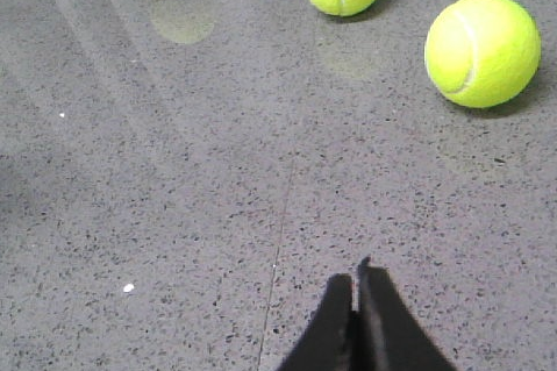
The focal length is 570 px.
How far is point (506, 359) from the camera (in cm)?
24.2
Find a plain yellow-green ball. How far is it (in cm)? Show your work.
Location: (483, 45)
Edges: (425, 51), (540, 51)
Size in pixels = 540 − 425 = 115 px
Physical size ≈ 6.6 cm
Depth = focal length × physical size / size in pixels = 570 × 6.6 / 115 = 32.7 cm
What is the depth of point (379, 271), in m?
0.112
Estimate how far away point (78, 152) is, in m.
0.398
